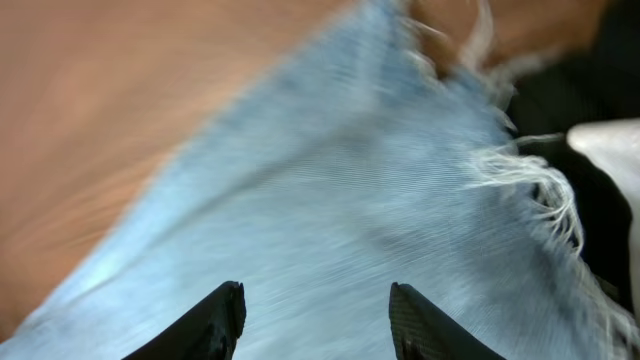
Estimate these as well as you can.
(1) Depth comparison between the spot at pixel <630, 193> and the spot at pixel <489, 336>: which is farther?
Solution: spot at pixel <489, 336>
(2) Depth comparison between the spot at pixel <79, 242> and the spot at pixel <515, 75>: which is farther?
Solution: spot at pixel <79, 242>
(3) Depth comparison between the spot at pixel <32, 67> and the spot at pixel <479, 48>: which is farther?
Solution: spot at pixel <32, 67>
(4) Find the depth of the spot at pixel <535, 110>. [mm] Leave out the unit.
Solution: 96
